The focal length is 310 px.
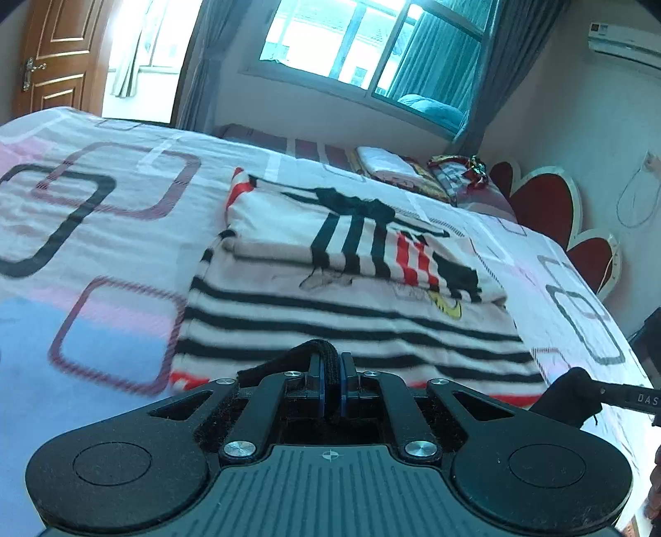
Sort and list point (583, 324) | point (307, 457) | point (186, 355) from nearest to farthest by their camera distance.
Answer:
point (307, 457) → point (186, 355) → point (583, 324)

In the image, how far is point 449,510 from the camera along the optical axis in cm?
4.2

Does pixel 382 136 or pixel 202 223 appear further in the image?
pixel 382 136

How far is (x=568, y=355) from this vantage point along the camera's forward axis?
16.05 inches

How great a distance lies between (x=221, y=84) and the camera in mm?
1540

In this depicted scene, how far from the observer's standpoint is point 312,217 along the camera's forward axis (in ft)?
1.365

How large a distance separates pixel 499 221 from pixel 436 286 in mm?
593

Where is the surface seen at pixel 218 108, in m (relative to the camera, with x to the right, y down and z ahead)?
(-0.731, -1.133, 1.636)

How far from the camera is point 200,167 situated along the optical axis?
0.449m

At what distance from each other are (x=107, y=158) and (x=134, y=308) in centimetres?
33.1

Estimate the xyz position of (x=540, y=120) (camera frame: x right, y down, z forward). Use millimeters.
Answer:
(1619, -1305, 1766)

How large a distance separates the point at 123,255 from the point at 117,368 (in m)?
0.133

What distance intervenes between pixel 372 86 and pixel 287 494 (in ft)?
7.579

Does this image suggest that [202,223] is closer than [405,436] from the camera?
No

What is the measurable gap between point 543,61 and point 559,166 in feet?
3.323

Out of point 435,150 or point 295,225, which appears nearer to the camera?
point 295,225

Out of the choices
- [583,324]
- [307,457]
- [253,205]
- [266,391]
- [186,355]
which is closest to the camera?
[307,457]

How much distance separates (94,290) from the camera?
21.8cm

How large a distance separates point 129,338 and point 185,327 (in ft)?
0.161

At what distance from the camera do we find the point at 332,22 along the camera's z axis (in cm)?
160.2

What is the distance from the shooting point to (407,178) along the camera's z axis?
60.08 inches

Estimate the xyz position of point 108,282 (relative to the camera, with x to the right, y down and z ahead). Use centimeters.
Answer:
(-20.8, -0.4, 23.1)

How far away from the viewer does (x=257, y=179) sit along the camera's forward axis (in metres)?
0.448
